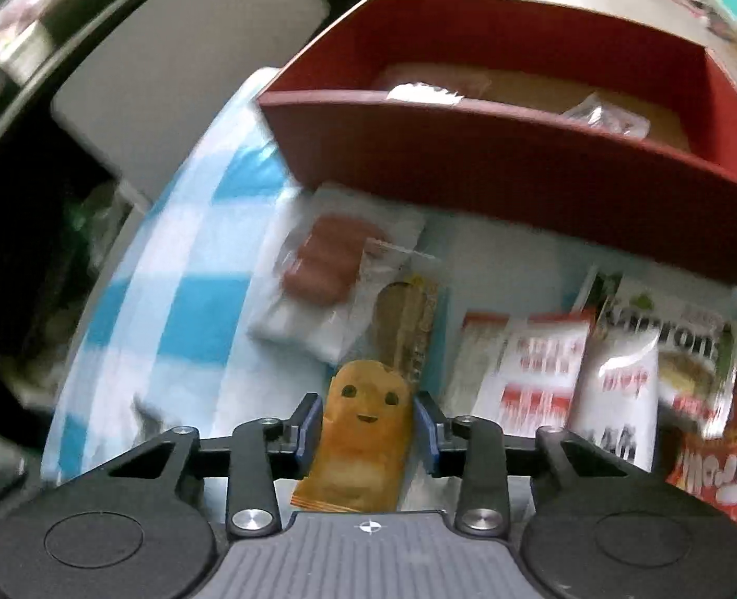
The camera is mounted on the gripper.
- how far behind the red box at pixel (x=528, y=180), depth-wise, is point (x=149, y=256)?
- 8.3 centimetres
- Camera-to-point (x=183, y=48) range?
- 37.8 centimetres
- How far does the red box at pixel (x=528, y=180) sit from point (x=162, y=163)?
- 41.8 centimetres
- How much distance lies between point (x=149, y=256) and point (x=444, y=219), point to point?
- 20.4 centimetres
- If you measured straight from point (x=183, y=48) to point (x=214, y=45) with a ruler, what would you get?
- 6.4 centimetres
- How far away from the viewer does point (x=304, y=108) sit?
- 17.6 centimetres
